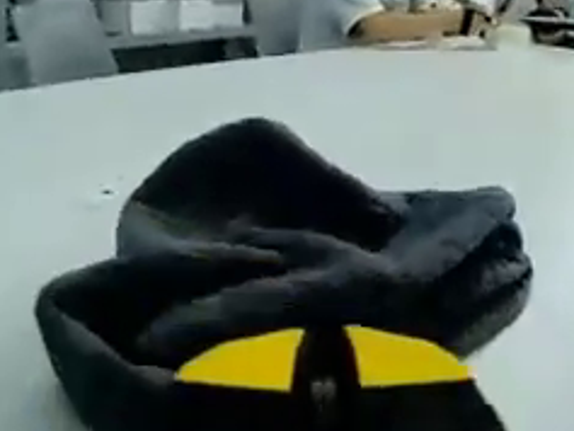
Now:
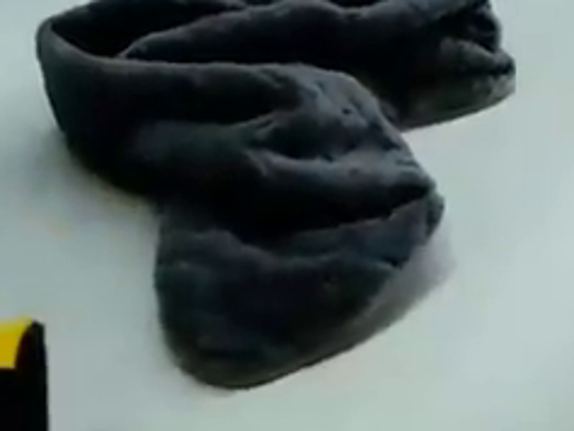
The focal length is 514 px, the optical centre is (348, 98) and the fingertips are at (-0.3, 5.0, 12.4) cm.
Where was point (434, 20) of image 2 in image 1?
[471, 250]
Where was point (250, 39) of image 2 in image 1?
[298, 314]
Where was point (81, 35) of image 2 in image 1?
[91, 308]
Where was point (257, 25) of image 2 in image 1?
[307, 298]
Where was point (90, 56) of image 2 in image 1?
[111, 345]
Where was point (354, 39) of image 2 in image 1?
[404, 294]
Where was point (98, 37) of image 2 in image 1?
[111, 310]
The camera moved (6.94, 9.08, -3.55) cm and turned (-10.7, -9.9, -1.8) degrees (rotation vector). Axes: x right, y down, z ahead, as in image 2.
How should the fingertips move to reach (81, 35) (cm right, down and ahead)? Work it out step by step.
Match in image 1: (91, 308)
Lens distortion: too large to triangulate
Depth ≈ 27.7 cm
Right of the camera ≈ -16.0 cm
Down from the camera ≈ -3.8 cm
Offset = (right, down, depth) - fingertips = (-16.0, -3.8, 27.7) - (-0.3, 5.0, 12.4) = (-15.7, -8.8, 15.3) cm
Between the fingers? no
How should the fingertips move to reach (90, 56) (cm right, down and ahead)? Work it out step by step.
Match in image 1: (111, 345)
Lens distortion: too large to triangulate
Depth ≈ 24.4 cm
Right of the camera ≈ -13.4 cm
Down from the camera ≈ -2.2 cm
Offset = (right, down, depth) - fingertips = (-13.4, -2.2, 24.4) - (-0.3, 5.0, 12.4) = (-13.1, -7.2, 12.0) cm
Between the fingers? no
